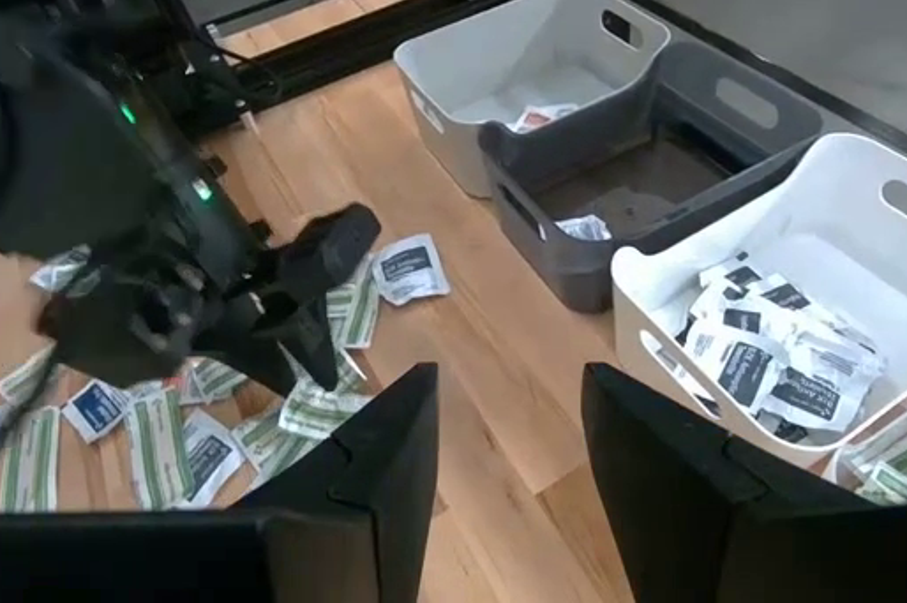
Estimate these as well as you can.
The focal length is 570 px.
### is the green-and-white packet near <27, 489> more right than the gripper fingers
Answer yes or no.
No.

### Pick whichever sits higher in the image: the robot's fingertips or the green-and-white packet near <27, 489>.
The robot's fingertips.

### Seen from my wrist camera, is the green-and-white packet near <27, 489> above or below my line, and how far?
0.186 m down.

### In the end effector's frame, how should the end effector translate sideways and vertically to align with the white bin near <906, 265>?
0.264 m right, 0.057 m down.

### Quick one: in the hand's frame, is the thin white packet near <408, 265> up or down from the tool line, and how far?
0.080 m down.

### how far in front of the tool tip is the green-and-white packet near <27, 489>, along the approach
0.186 m.

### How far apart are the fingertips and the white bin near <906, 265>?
0.359 m.

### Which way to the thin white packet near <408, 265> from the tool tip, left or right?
Left.

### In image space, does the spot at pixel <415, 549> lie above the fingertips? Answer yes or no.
No.

